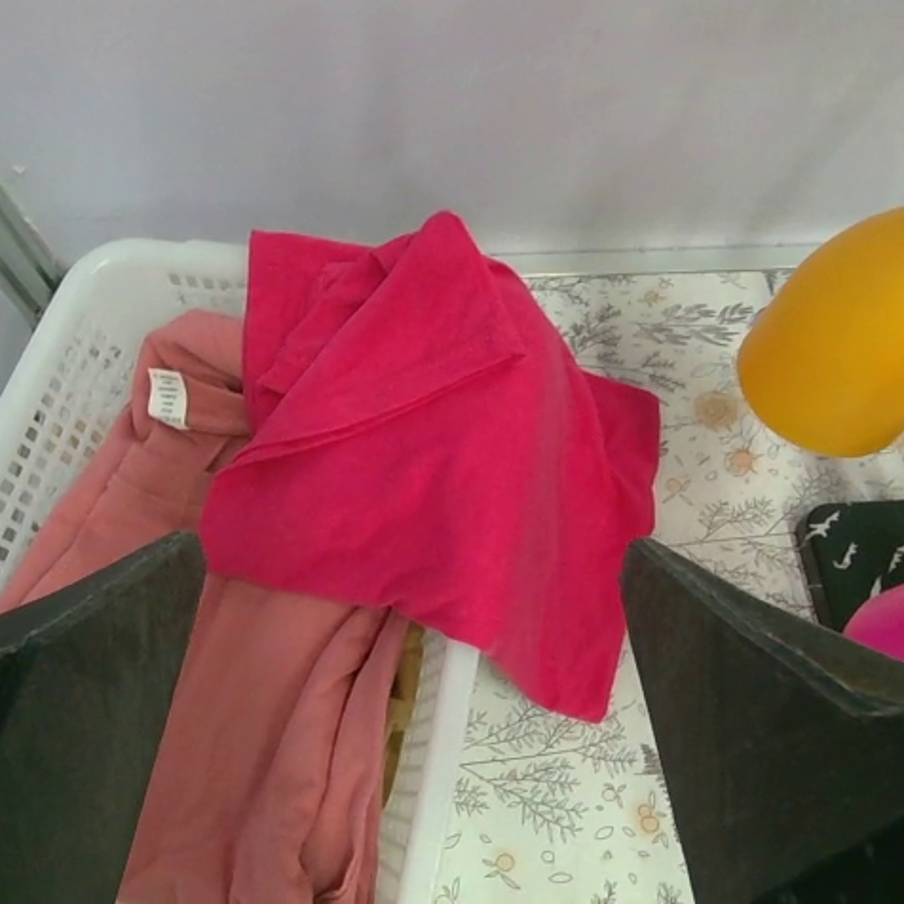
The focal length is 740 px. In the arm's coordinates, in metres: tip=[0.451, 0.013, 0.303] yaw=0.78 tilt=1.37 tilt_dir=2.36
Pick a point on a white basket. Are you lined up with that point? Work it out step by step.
White basket: pixel (67, 390)
Where the gripper would land if it went straight down: (415, 716)
Error right in the image ≈ -0.196 m
Error up in the image ≈ 0.173 m
Image right, in the arm's axes = (cos(yaw), sin(yaw)) = (cos(0.78), sin(0.78)) = (0.711, 0.703)
Image up, in the arm's axes = (-sin(yaw), cos(yaw)) = (-0.703, 0.711)
Move = error right × image right + error up × image up = -0.196 × (0.711, 0.703) + 0.173 × (-0.703, 0.711) = (-0.261, -0.015) m
Target = tip + move = (0.451, 0.013) + (-0.261, -0.015) = (0.190, -0.002) m
Distance to move = √((-0.261)² + (-0.015)²) = 0.261 m
Lined up (within 0.02 m)? 0.261 ≥ 0.02, so no
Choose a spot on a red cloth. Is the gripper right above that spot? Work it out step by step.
Red cloth: pixel (439, 471)
Where the gripper would land if it went straight down: (415, 716)
Error right in the image ≈ 0.011 m
Error up in the image ≈ 0.105 m
Image right, in the arm's axes = (cos(yaw), sin(yaw)) = (cos(0.78), sin(0.78)) = (0.711, 0.703)
Image up, in the arm's axes = (-sin(yaw), cos(yaw)) = (-0.703, 0.711)
Move = error right × image right + error up × image up = 0.011 × (0.711, 0.703) + 0.105 × (-0.703, 0.711) = (-0.066, 0.082) m
Target = tip + move = (0.451, 0.013) + (-0.066, 0.082) = (0.385, 0.095) m
Distance to move = √((-0.066)² + 0.082²) = 0.105 m
Lined up (within 0.02 m)? 0.105 ≥ 0.02, so no
